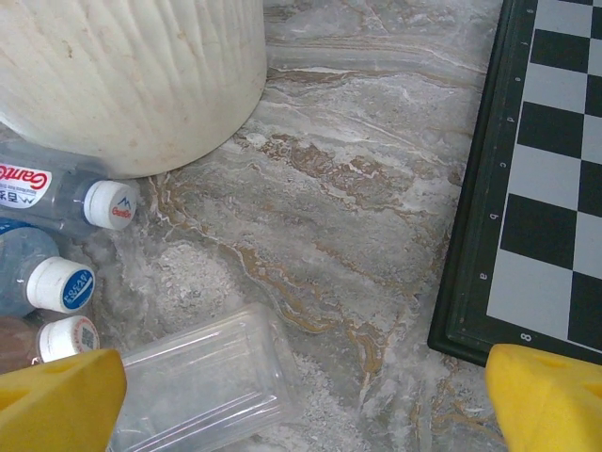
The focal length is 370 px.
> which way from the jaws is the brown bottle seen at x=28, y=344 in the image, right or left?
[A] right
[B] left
B
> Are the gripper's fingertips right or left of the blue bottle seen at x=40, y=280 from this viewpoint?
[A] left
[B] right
B
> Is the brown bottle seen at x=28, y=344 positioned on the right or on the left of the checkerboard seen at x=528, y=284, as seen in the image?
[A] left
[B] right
A
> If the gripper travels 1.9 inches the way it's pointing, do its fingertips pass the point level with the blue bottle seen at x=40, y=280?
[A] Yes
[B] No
B
